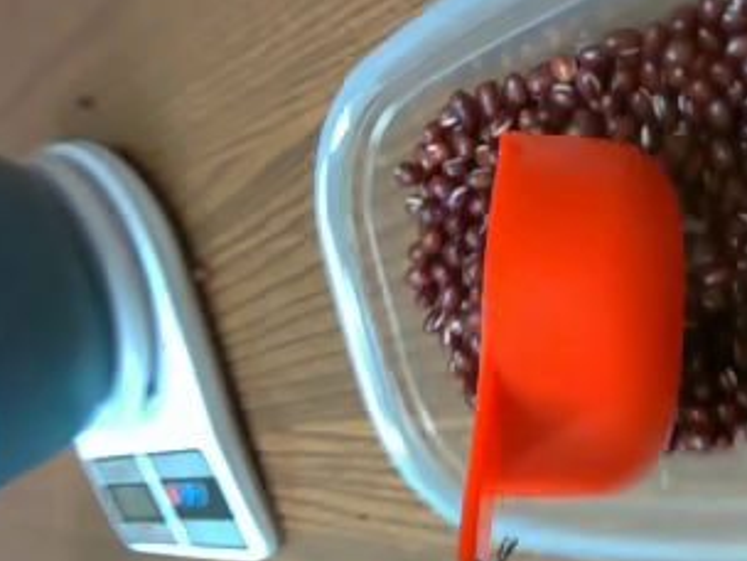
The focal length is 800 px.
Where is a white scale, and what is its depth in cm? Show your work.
Position in the image: (160, 444)
Endpoints: (64, 143), (197, 558)
Apparent size = sqrt((197 - 64)^2 + (558 - 143)^2) = 436 px
Real size: about 21.7 cm
Depth = focal length * real size / apparent size = 800 * 21.7 / 436 = 39.8 cm
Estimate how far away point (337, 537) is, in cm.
35.8
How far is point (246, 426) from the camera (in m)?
0.382
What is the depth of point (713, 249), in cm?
17.0
